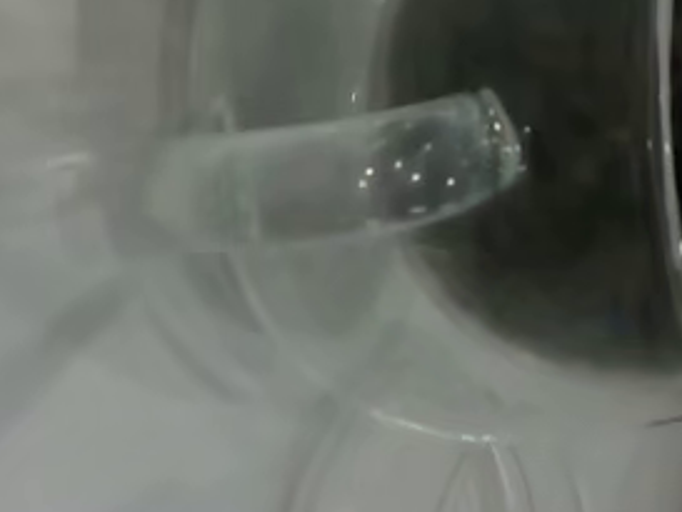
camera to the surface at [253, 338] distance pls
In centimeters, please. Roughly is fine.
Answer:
The surface at [253, 338] sits about 25 centimeters away.
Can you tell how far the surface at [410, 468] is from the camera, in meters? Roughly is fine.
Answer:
Around 0.29 meters.
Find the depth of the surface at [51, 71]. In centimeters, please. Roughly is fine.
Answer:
I'd estimate 21 centimeters.
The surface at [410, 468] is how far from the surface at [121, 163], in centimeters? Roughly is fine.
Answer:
Just about 10 centimeters.
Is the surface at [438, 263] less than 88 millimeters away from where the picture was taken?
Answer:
no
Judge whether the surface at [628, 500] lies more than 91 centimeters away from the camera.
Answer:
no
